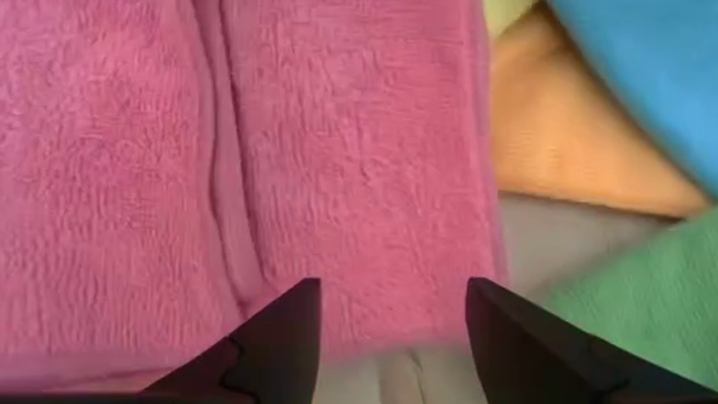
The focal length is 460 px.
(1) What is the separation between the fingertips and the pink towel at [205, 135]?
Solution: Around 7.8 cm
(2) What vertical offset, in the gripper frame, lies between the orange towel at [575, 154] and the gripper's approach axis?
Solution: 1.8 cm up
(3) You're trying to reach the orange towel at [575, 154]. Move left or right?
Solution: Right
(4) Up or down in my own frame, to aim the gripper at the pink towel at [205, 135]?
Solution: Up
